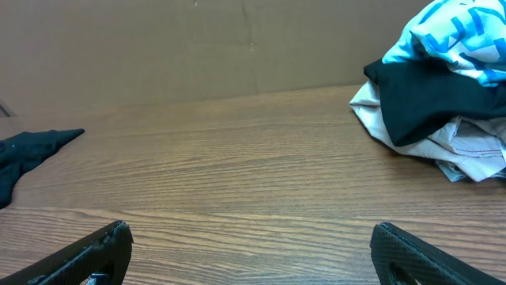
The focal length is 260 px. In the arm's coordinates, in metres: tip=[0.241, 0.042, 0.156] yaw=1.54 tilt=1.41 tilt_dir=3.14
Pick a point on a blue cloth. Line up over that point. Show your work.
Blue cloth: at (454, 32)
Where the gripper would land: below the picture
Offset right in the picture ≈ 0.223 m
Offset up in the picture ≈ 0.242 m
Picture right, in the arm's axes = (cos(yaw), sin(yaw)) = (cos(1.54), sin(1.54)) = (0.031, 1.000)
Picture up, in the arm's axes = (-sin(yaw), cos(yaw)) = (-1.000, 0.031)
Move = offset right × picture right + offset up × picture up = 0.223 × (0.031, 1.000) + 0.242 × (-1.000, 0.031) = (-0.235, 0.231) m
New position = tip + move = (0.241, 0.042) + (-0.235, 0.231) = (0.006, 0.273) m
Length of the move = √((-0.235)² + 0.231²) = 0.330 m
Lined up already (within 0.02 m)? 0.330 ≥ 0.02, so no
